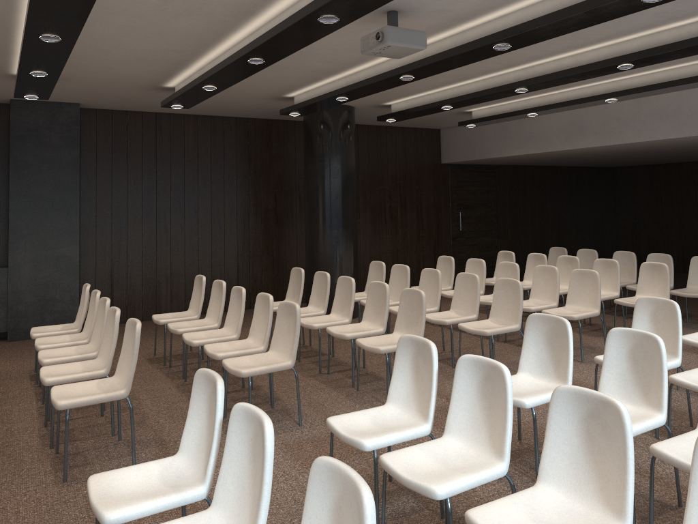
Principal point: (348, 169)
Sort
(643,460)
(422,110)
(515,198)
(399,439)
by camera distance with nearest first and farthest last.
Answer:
1. (399,439)
2. (643,460)
3. (422,110)
4. (515,198)

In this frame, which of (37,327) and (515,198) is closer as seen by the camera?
(37,327)

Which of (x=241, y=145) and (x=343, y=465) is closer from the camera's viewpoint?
(x=343, y=465)

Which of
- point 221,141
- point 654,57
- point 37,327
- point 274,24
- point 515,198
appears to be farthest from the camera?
point 515,198

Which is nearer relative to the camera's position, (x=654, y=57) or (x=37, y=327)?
(x=654, y=57)

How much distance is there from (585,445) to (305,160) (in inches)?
271

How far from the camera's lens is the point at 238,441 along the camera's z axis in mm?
2376

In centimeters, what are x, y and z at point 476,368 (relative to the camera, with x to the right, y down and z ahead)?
(64, 101, 302)

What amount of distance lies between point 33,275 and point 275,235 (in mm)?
3668

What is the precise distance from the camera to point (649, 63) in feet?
18.2

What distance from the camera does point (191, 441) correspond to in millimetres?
2879

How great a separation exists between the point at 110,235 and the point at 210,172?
1.77m

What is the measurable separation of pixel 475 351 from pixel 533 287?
46.5 inches

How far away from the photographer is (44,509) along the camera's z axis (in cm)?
336

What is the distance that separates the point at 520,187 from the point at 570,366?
9582 mm

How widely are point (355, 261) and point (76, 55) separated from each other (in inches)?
190

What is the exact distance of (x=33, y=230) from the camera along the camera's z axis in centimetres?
790

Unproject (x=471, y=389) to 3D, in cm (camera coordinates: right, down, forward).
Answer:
(62, 112, 304)

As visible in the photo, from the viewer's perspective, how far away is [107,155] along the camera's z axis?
347 inches

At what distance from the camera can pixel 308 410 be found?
16.1 ft

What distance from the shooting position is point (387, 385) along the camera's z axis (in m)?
4.95

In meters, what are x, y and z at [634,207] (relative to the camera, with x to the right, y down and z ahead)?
(6.83, 0.91, 14.27)

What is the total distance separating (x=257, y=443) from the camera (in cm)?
228
